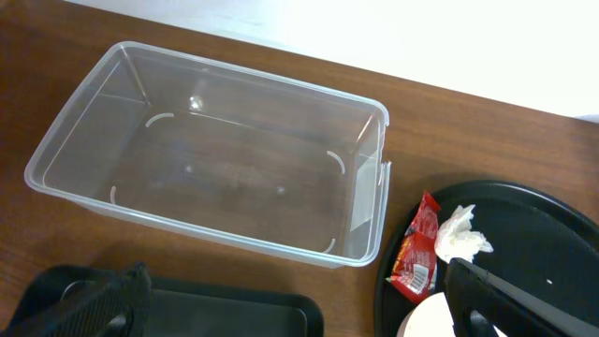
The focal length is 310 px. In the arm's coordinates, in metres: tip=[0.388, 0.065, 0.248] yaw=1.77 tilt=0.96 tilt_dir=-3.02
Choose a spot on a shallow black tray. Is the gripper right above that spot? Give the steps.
Shallow black tray: at (541, 235)
Where the gripper would land: (270, 316)
Error right in the picture ≈ 0.356 m
Error up in the picture ≈ 0.101 m
Picture right, in the arm's axes = (cos(yaw), sin(yaw)) = (cos(1.77), sin(1.77)) = (-0.198, 0.980)
Picture up, in the arm's axes = (-sin(yaw), cos(yaw)) = (-0.980, -0.198)
Move = error right × picture right + error up × picture up = 0.356 × (-0.198, 0.980) + 0.101 × (-0.980, -0.198) = (-0.169, 0.329) m
Goal = tip + move = (0.388, 0.065) + (-0.169, 0.329) = (0.219, 0.394) m
Distance to move = √((-0.169)² + 0.329²) = 0.370 m
Lined up (within 0.02 m)? 0.370 ≥ 0.02, so no
